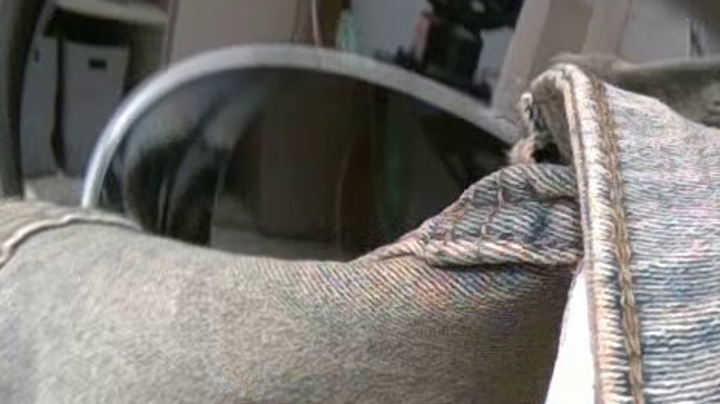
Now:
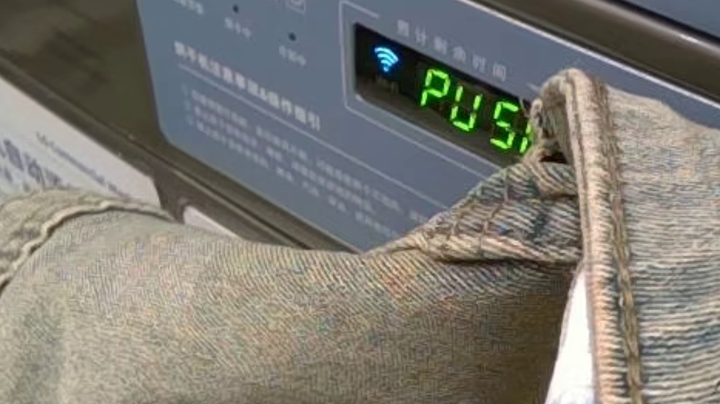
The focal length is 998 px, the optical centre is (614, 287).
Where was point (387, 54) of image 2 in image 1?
out of view
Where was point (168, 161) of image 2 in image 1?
out of view
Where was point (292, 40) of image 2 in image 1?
out of view
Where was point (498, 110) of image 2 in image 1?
out of view
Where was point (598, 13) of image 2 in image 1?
out of view
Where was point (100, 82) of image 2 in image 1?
out of view
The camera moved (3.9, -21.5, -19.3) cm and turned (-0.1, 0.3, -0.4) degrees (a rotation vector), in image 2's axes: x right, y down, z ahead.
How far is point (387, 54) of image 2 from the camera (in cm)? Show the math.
In image 1: out of view, so can't triangulate
Depth ≈ 26.4 cm
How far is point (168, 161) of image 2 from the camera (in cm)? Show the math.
In image 1: out of view, so can't triangulate
Depth ≈ 35.5 cm
